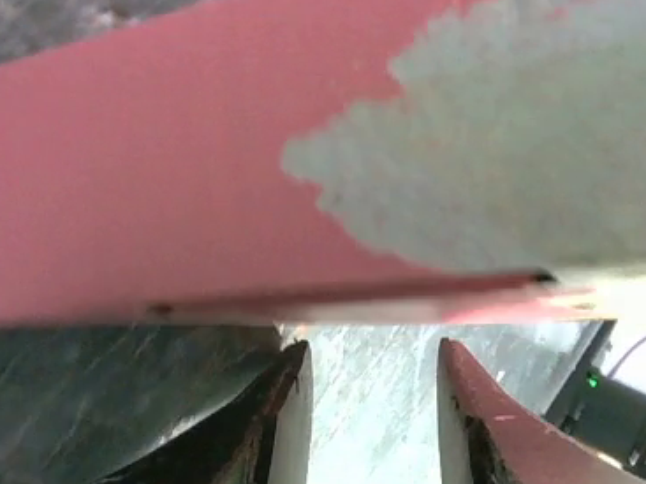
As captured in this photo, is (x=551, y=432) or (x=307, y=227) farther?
(x=551, y=432)

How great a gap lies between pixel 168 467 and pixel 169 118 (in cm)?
4.1

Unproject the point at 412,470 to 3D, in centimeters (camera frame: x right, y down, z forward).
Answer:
(3.6, 9.1, 27.0)

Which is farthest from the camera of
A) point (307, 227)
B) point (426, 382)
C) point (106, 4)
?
point (426, 382)

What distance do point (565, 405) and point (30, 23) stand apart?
0.549 m

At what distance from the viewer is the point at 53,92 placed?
6.9 cm

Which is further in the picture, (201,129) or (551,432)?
(551,432)

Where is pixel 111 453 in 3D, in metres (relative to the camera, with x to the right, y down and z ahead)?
(-0.034, 0.035, 0.115)

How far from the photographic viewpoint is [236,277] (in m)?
0.064

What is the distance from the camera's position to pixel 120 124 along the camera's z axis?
0.067 m

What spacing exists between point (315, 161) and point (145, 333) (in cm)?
6.1

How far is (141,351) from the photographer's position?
11.1cm

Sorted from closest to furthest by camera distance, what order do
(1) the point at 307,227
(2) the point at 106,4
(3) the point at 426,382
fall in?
(1) the point at 307,227
(2) the point at 106,4
(3) the point at 426,382

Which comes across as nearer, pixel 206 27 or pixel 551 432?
pixel 206 27

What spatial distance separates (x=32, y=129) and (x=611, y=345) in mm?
660

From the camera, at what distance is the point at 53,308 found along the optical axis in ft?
0.234

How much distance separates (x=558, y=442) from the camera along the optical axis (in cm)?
8.7

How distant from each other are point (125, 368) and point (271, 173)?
6.0 cm

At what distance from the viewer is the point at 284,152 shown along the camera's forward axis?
0.203 ft

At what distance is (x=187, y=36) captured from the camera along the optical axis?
0.214ft

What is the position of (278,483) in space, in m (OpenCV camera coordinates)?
(-0.006, 0.035, 0.099)

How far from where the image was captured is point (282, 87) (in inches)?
2.44

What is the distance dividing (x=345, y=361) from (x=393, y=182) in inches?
4.91
